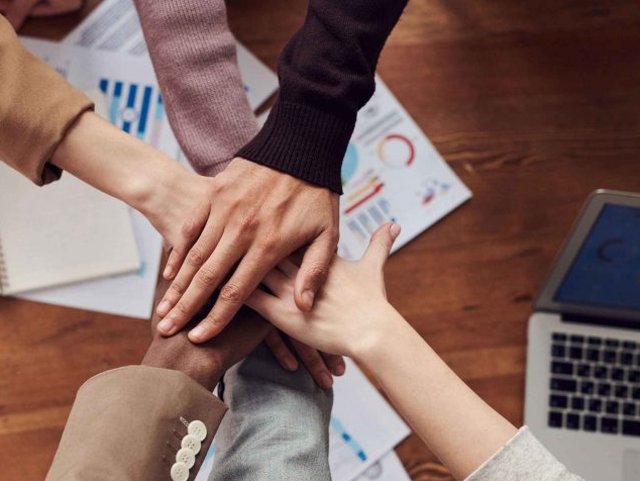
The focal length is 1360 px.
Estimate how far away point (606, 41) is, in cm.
172.5
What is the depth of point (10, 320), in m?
1.623
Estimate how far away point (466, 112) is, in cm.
170.5
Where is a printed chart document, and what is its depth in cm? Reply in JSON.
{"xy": [392, 177], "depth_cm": 168.7}
